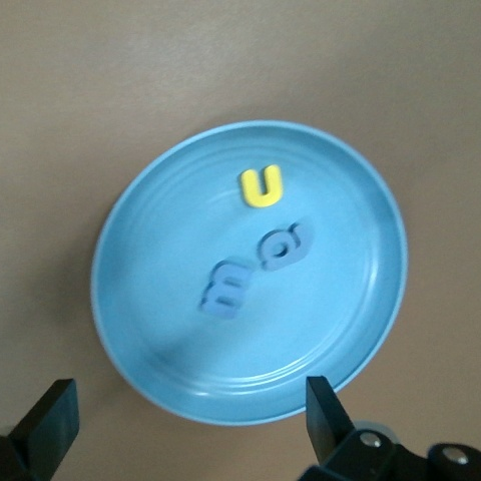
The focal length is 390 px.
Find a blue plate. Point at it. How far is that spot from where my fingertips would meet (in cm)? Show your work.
Where the fingertips would meet: pixel (193, 383), depth ≈ 16.4 cm
Blue plate: pixel (315, 316), depth ≈ 26.6 cm
Forward = object depth − fingertip depth = 26.6 − 16.4 = 10.2 cm
Right of the fingertips ≈ 7.7 cm
Down from the fingertips ≈ -0.9 cm
Total distance = √(forward² + right² + down²) = √(10.2² + 7.7² + (-0.9)²) = 12.8 cm
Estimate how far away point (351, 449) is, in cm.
10.1
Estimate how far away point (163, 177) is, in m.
0.221
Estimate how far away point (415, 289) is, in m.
0.281
